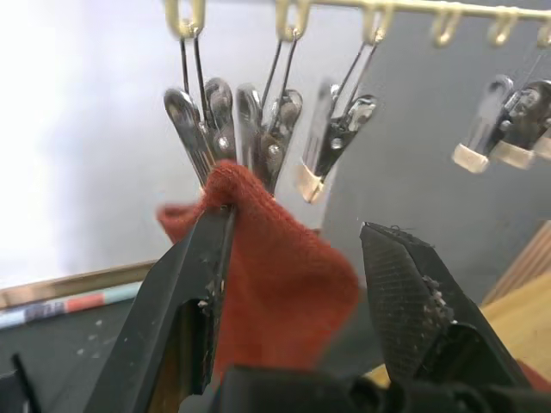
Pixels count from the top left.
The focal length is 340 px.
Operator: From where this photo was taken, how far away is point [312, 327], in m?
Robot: About 0.120 m
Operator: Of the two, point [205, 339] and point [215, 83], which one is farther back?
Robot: Point [215, 83]
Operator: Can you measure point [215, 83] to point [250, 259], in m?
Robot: About 0.065 m
